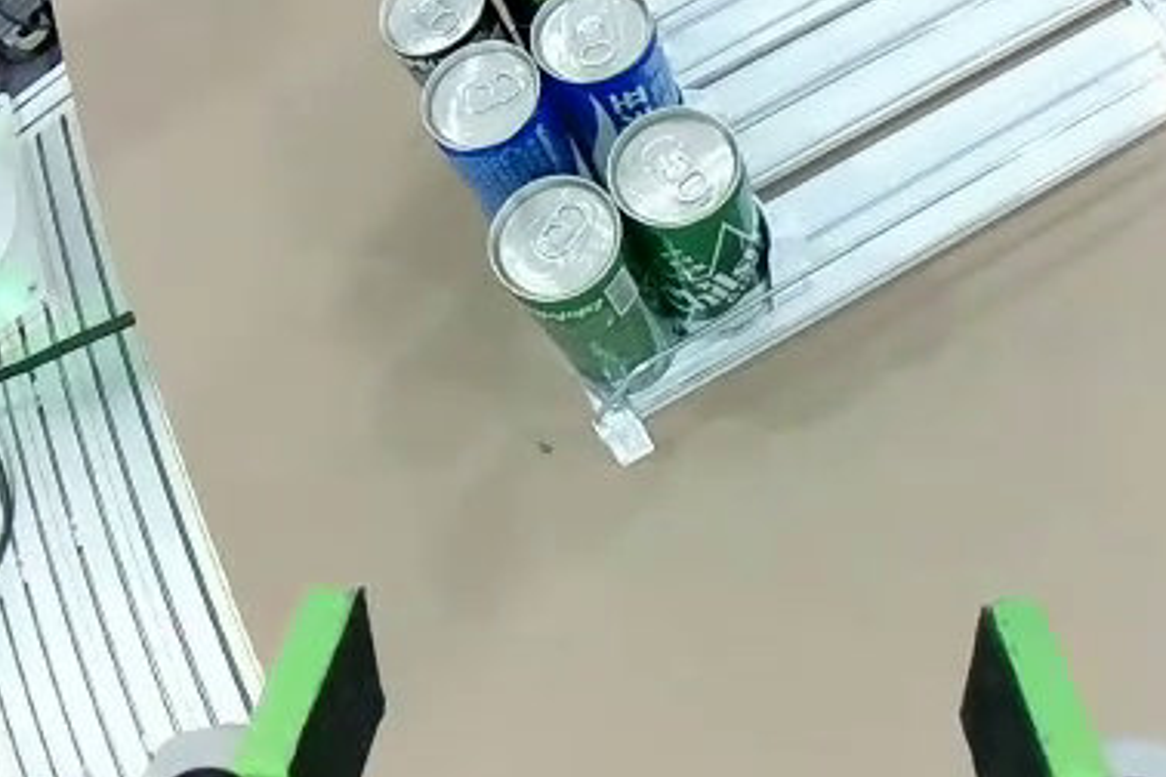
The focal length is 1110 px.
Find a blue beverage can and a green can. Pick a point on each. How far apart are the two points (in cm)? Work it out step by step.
Blue beverage can: at (596, 41), depth ~ 44.6 cm
Green can: at (698, 226), depth ~ 41.3 cm
Offset across the image ~ 8.9 cm
Depth offset = 44.6 - 41.3 = 3.3 cm
Distance = sqrt(offset across the image**2 + depth offset**2) = sqrt(8.9**2 + 3.3**2) = 9.5 cm
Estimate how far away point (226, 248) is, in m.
0.62
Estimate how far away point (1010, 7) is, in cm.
56.7
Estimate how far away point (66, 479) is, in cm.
74.0
